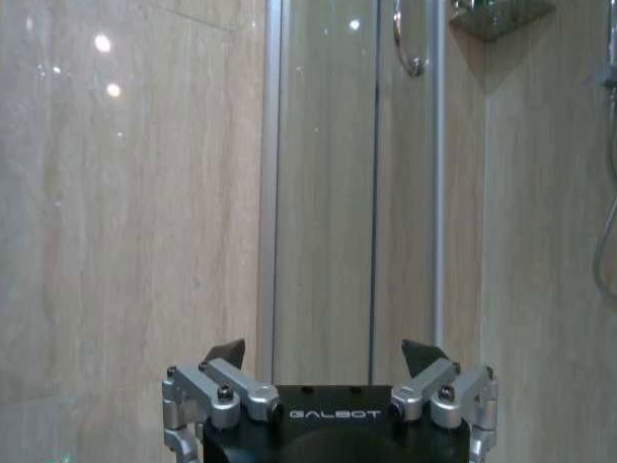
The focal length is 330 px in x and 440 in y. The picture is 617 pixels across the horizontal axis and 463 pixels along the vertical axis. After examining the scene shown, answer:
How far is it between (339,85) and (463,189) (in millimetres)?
765

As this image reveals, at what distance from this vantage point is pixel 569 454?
974 millimetres

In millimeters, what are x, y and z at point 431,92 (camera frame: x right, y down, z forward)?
(166, -141, 449)

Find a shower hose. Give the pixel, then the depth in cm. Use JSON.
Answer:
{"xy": [610, 225], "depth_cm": 89.8}

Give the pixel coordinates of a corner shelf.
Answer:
(496, 12)

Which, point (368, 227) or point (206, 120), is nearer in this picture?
point (368, 227)

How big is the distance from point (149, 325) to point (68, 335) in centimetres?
14.3

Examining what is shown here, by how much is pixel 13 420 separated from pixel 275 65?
76.3 cm

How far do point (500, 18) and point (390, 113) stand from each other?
941 mm

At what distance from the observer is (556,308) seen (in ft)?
3.32

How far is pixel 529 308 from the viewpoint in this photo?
1.09 meters

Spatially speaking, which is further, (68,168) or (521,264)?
(521,264)

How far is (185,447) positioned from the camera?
0.458ft

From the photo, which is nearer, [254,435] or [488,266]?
[254,435]

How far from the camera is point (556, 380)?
100.6 cm

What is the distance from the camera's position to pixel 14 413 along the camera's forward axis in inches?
23.47

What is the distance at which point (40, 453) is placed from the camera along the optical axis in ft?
2.01

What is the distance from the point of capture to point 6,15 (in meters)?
0.59

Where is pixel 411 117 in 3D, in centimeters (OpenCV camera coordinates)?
(14.3, -12.0, 46.0)
